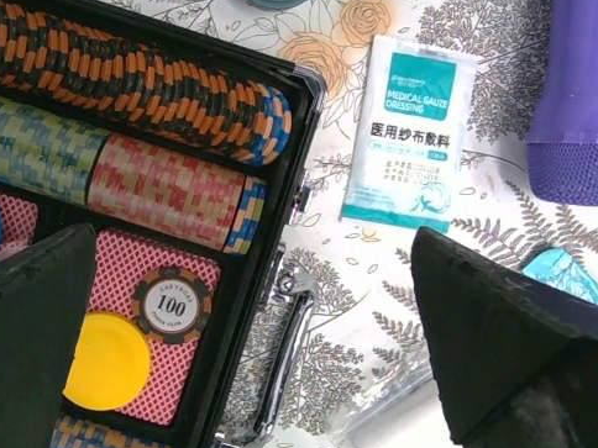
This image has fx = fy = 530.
> Swinging the camera left or right: which one points it more at the purple plastic torch-shaped cylinder located at (582, 143)?
right
> Would sliding the purple plastic torch-shaped cylinder located at (582, 143) rightward in the image start closing the horizontal gap to the gauze sachet located at (404, 186)?
no
> Suppose I mirror this picture across its vertical axis. Would the gauze sachet located at (404, 186) then appear on the left or right?
left
